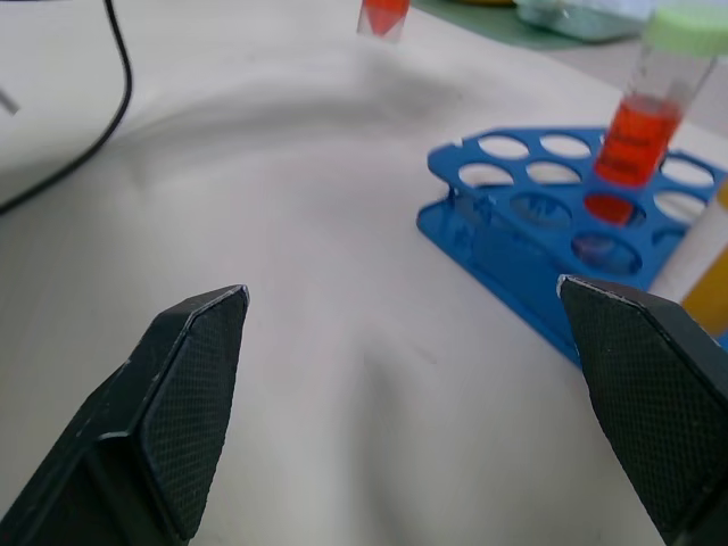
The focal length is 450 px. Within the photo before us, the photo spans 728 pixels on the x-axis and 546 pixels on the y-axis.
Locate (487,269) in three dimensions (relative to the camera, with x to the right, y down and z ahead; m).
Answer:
(0.066, -0.001, 0.227)

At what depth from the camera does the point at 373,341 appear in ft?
0.645

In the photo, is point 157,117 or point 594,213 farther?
point 157,117

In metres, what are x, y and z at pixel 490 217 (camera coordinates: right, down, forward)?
(0.064, -0.025, 0.215)

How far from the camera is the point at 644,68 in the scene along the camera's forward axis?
7.67 inches

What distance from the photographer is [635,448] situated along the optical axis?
0.241ft

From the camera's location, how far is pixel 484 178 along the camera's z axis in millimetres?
246

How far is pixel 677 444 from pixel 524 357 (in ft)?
0.444

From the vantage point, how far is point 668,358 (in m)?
0.066

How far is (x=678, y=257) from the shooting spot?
15.9 cm

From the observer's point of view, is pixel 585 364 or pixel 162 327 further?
pixel 585 364

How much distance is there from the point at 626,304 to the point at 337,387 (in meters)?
0.122

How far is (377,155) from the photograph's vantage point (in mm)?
313

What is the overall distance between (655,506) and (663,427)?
0.013 m

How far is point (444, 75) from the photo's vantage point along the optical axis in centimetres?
43.6

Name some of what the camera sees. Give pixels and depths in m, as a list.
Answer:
- rack (513, 243): 0.207 m

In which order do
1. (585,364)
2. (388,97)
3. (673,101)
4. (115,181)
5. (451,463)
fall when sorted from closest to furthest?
(585,364)
(451,463)
(673,101)
(115,181)
(388,97)

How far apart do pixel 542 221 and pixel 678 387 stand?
0.151 metres
